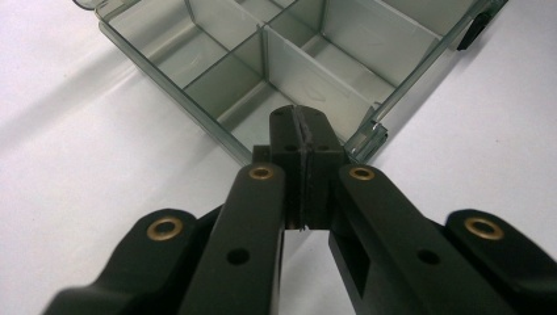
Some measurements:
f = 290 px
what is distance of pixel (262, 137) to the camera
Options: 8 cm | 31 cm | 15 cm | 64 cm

15 cm

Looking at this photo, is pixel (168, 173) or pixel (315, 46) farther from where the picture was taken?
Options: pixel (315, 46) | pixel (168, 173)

pixel (315, 46)

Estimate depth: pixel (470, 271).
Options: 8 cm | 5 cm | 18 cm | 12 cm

5 cm

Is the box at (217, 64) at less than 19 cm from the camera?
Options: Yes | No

Yes

